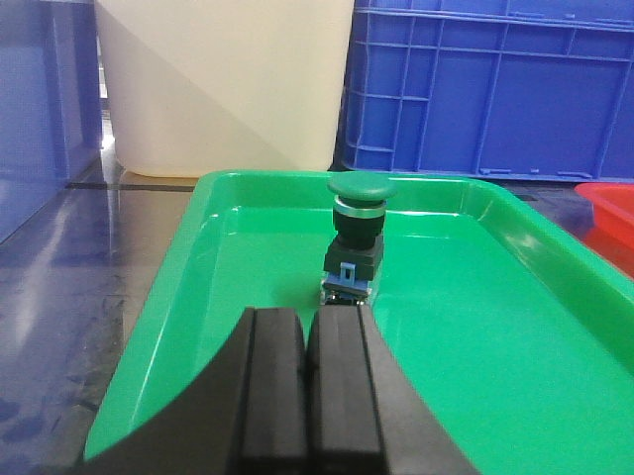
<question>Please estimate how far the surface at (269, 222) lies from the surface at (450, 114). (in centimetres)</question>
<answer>~24 cm</answer>
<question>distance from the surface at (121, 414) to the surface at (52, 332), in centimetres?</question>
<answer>~11 cm</answer>
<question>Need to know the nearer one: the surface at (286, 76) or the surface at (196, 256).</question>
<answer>the surface at (196, 256)</answer>
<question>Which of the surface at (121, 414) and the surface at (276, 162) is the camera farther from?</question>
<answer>the surface at (276, 162)</answer>
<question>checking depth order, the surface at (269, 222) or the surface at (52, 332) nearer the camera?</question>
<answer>the surface at (52, 332)</answer>
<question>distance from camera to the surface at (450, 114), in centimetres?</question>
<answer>~50 cm</answer>
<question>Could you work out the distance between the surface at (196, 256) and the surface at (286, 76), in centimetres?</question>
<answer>~22 cm</answer>
